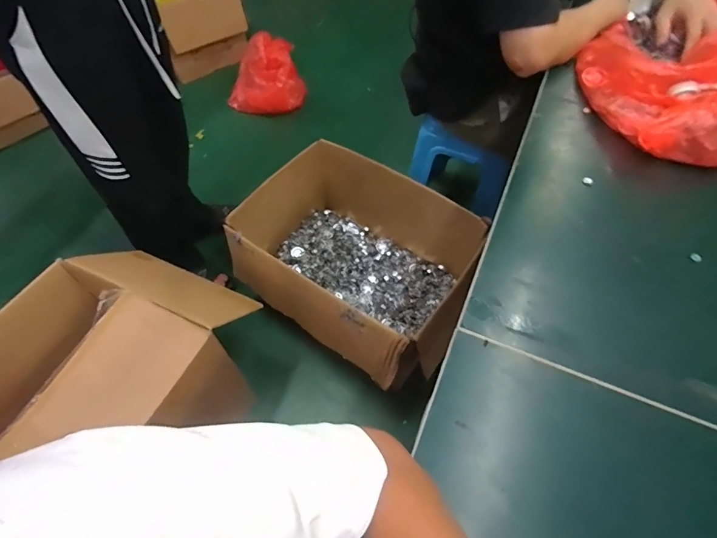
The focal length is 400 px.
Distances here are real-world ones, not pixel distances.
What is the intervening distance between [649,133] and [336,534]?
0.637 meters

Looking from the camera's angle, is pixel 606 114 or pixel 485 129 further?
pixel 485 129

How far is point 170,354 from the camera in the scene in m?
0.772

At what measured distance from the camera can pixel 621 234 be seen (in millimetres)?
535

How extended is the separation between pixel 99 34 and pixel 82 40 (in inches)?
1.34

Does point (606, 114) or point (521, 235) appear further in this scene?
point (606, 114)

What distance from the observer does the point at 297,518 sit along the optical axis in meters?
0.241

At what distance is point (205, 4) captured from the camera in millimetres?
1853

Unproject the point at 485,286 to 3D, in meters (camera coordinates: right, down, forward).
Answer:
(0.154, 0.022, 0.484)

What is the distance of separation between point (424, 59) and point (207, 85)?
1501mm

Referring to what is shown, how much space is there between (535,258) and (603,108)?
319 millimetres

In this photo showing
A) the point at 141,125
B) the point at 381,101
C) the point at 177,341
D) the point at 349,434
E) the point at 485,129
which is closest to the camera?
the point at 349,434

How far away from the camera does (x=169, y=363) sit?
0.768 meters

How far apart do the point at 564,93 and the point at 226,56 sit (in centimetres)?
184.1

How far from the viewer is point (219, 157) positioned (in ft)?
5.854

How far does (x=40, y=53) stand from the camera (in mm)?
727

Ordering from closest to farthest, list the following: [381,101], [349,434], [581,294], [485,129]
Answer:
[349,434], [581,294], [485,129], [381,101]

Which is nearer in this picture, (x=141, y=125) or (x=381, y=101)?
(x=141, y=125)

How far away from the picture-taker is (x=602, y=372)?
0.419 m

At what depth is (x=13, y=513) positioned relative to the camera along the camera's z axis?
14.8cm

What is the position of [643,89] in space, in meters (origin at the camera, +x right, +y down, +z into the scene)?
(0.439, -0.277, 0.616)

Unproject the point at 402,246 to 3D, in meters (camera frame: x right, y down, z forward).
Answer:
(0.150, -0.075, 1.358)

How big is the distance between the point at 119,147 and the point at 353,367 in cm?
76.8
